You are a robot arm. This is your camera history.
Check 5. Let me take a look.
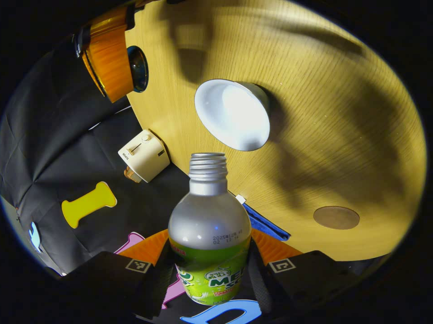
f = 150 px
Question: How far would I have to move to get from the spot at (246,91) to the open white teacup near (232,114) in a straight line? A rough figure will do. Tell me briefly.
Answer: It comes to 55 millimetres.

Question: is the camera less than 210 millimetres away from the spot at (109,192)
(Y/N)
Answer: N

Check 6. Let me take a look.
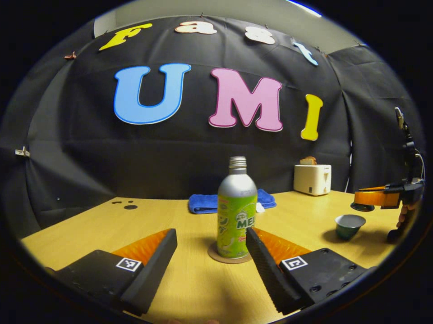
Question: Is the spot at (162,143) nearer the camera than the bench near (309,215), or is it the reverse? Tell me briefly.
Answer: The bench near (309,215) is closer.

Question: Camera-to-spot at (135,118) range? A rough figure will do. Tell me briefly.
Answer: 451 millimetres, roughly.

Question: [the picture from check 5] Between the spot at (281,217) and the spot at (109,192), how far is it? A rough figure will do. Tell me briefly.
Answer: ~661 millimetres

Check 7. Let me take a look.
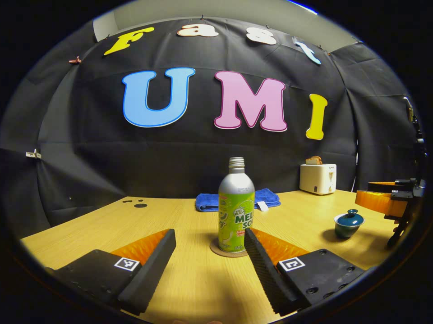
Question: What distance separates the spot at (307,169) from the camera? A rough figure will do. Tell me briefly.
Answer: Close to 657 millimetres.

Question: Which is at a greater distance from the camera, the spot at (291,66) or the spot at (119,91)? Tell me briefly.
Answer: The spot at (291,66), by depth.

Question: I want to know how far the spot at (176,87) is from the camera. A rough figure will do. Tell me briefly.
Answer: I'd say 494 millimetres.

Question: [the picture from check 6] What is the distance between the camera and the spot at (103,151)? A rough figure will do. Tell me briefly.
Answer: I'd estimate 445 millimetres.

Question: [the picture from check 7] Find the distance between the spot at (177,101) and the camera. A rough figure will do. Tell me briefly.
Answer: The camera is 505 millimetres from the spot at (177,101).

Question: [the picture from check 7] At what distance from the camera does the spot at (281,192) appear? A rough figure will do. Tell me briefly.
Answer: The spot at (281,192) sits about 689 millimetres away.

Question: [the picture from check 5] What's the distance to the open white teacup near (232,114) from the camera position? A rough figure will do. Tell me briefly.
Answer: Approximately 146 millimetres.

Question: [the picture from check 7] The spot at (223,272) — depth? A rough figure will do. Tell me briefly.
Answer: That's 155 millimetres.

